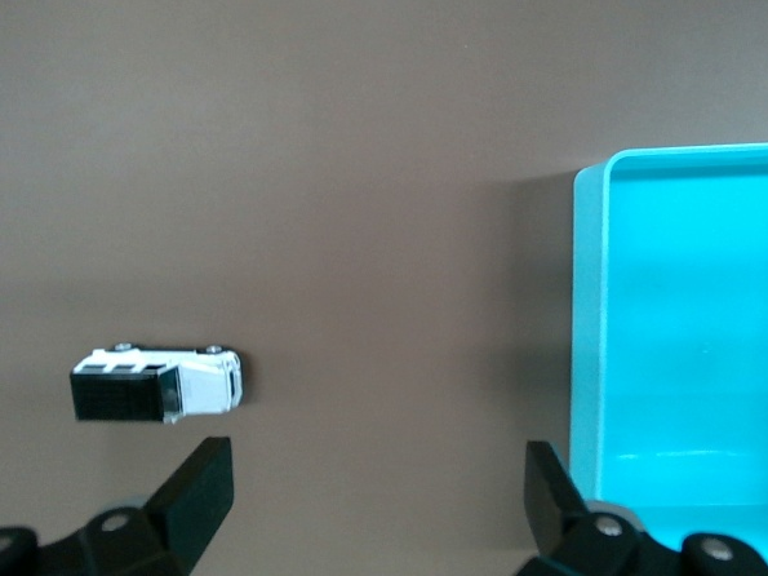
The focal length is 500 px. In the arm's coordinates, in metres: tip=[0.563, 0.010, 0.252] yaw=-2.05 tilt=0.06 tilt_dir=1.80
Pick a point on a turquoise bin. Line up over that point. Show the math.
Turquoise bin: at (698, 381)
Spot straight below the gripper: (414, 292)
Offset right in the picture ≈ 0.242 m
Offset up in the picture ≈ -0.080 m
Picture right, in the arm's axes = (cos(yaw), sin(yaw)) = (cos(-2.05), sin(-2.05)) = (-0.461, -0.887)
Picture up, in the arm's axes = (-sin(yaw), cos(yaw)) = (0.887, -0.461)
Move = offset right · picture right + offset up · picture up = 0.242 · (-0.461, -0.887) + (-0.080) · (0.887, -0.461) = (-0.183, -0.178) m
Goal = tip + move = (0.563, 0.010) + (-0.183, -0.178) = (0.380, -0.168) m
Length of the move = √((-0.183)² + (-0.178)²) = 0.255 m
Lined up already (within 0.02 m)? 0.255 ≥ 0.02, so no
